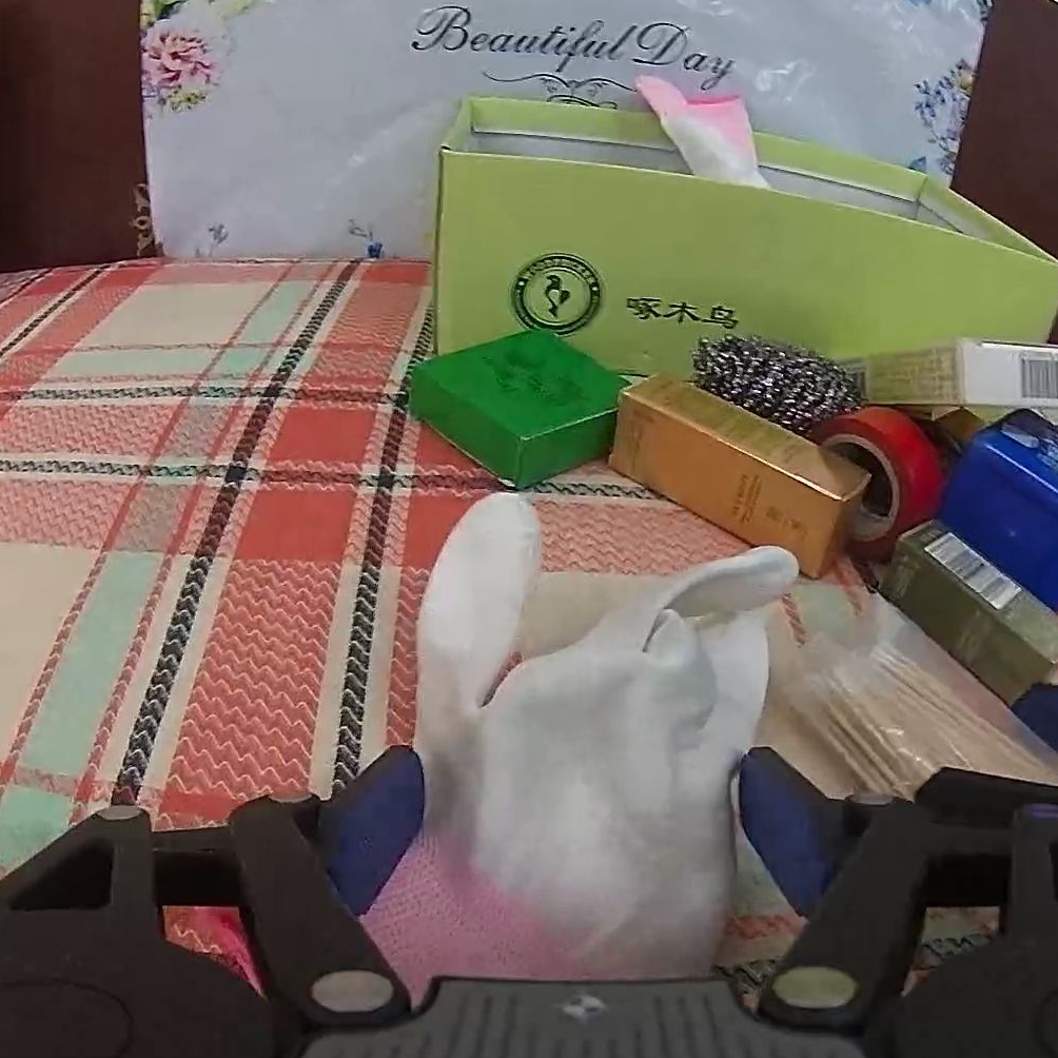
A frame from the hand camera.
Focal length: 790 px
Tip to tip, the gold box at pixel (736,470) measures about 8.3 cm.
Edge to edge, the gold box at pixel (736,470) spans 3.6 cm.
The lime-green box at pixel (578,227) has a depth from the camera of 27.1 cm.
